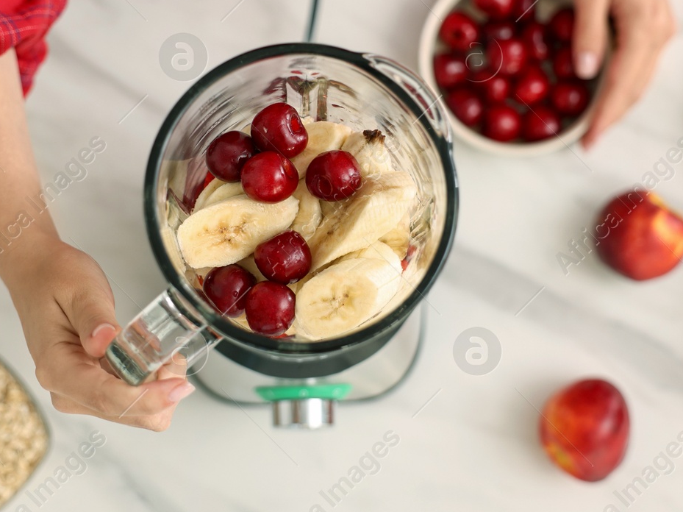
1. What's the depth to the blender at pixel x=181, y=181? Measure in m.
Close to 0.509 meters.
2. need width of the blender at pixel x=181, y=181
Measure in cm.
I'd say 17.5 centimeters.
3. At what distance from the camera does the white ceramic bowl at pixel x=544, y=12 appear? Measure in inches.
Looks like 28.4 inches.
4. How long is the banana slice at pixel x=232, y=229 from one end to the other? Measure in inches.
Best guess, 2.2 inches.
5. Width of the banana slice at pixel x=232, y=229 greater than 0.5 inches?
Yes
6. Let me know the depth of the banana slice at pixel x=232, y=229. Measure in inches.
Close to 18.9 inches.
